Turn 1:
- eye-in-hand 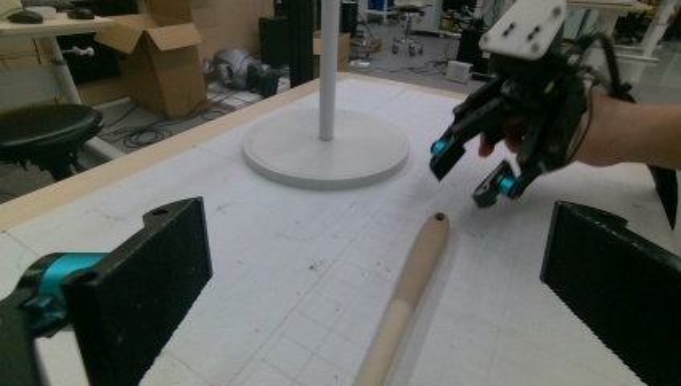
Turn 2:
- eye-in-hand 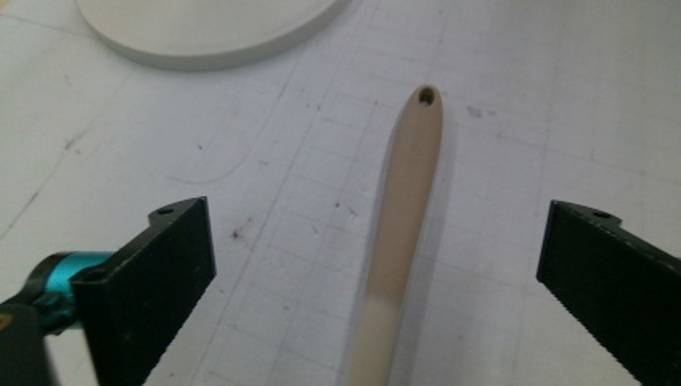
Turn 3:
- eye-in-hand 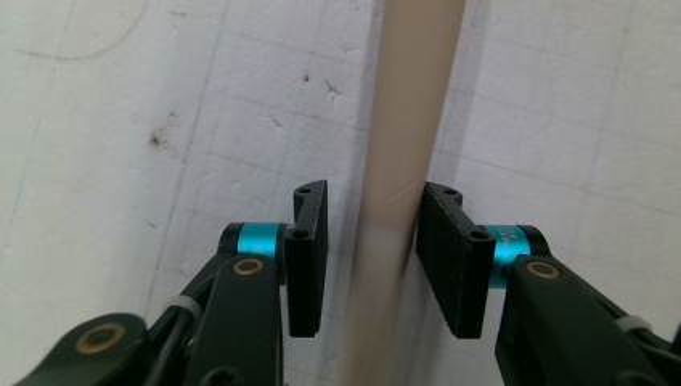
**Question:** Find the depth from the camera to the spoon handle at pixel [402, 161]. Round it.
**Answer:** about 8 centimeters

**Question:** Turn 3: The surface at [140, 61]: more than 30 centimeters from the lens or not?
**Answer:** no

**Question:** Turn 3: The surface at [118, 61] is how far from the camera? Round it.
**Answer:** about 11 centimeters

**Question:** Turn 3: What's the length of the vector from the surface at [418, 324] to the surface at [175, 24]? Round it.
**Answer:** about 12 centimeters

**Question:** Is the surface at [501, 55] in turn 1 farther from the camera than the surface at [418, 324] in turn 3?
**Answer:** yes

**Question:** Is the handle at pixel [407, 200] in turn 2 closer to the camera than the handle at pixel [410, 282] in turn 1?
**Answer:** yes

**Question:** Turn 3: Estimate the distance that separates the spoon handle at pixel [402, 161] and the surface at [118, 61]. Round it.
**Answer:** about 10 centimeters

